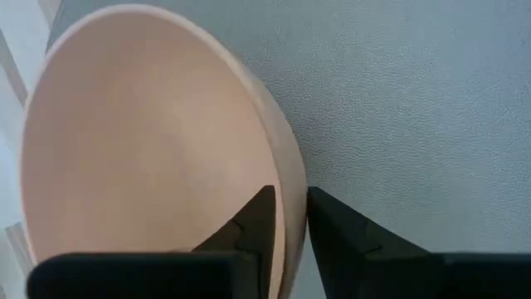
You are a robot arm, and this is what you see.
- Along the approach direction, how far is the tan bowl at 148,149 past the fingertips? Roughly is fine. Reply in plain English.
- 52 millimeters along the approach axis.
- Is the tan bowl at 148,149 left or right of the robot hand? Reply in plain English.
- My answer: left.
